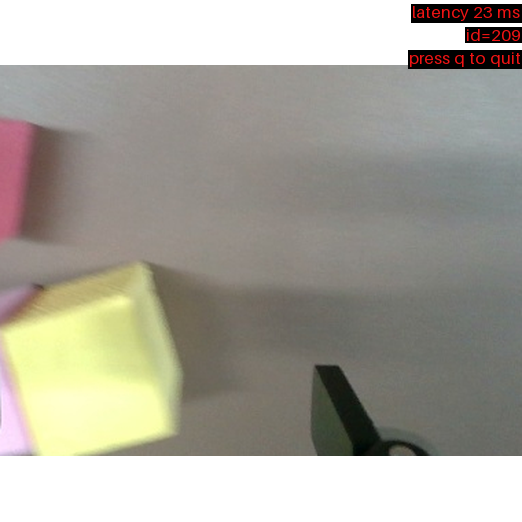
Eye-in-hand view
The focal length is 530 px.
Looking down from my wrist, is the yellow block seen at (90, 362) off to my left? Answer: Yes.
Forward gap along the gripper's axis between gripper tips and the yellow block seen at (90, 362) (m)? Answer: Approximately 0.060 meters.
